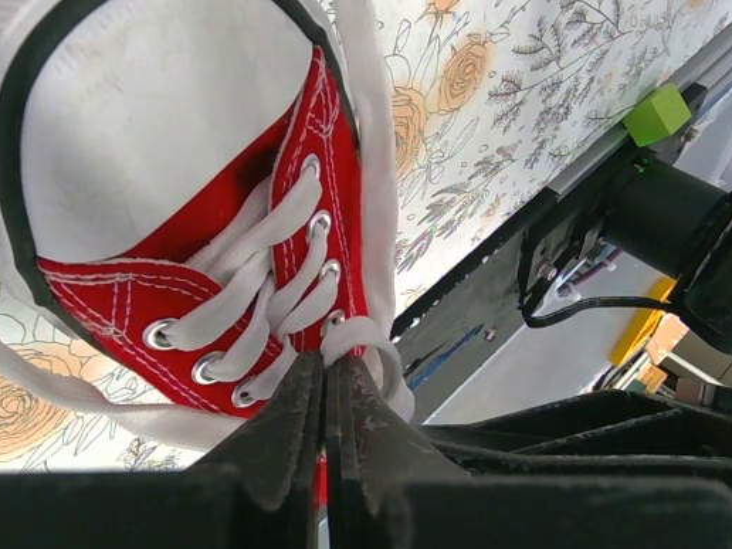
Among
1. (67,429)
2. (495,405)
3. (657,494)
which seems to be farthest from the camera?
(495,405)

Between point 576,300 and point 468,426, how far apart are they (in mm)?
354

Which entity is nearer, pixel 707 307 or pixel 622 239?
pixel 707 307

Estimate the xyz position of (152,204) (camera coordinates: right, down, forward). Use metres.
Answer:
(-0.037, -0.012, 0.105)

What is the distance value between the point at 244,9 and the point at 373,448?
7.3 cm

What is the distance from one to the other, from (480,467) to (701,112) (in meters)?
0.45

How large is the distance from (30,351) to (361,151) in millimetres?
103

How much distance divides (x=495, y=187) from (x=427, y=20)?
0.12 metres

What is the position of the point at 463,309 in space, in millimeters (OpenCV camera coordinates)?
(57, 21, 361)

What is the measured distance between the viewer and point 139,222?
10.5 centimetres

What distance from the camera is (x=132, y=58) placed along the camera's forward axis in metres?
0.09

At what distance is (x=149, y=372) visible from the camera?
0.13 meters

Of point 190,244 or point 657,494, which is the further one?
point 190,244

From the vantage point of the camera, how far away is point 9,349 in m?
0.15

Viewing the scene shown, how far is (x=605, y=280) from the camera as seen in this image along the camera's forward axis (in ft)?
1.78

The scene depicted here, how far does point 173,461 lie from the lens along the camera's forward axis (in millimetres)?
234

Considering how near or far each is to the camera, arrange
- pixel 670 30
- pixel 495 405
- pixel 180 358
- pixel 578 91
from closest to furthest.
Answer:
pixel 180 358
pixel 578 91
pixel 670 30
pixel 495 405

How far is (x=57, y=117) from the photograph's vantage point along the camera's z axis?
85mm

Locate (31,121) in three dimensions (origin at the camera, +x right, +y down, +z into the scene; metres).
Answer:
(-0.047, -0.021, 0.084)

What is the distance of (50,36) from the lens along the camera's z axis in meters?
0.08

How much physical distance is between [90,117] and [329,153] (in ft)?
0.21

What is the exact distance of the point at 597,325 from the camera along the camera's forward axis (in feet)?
2.18

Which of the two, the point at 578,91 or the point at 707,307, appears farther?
the point at 707,307
